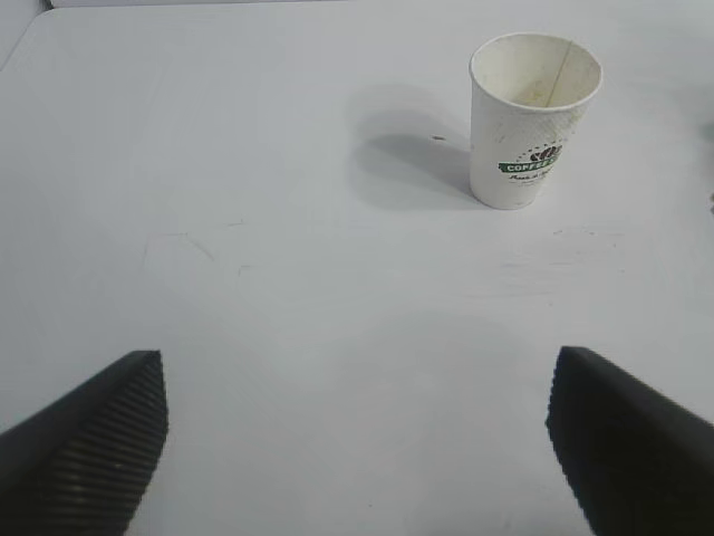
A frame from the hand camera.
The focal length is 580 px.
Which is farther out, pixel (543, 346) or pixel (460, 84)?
pixel (460, 84)
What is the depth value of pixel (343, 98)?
~55 centimetres
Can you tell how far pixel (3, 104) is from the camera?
~56 centimetres
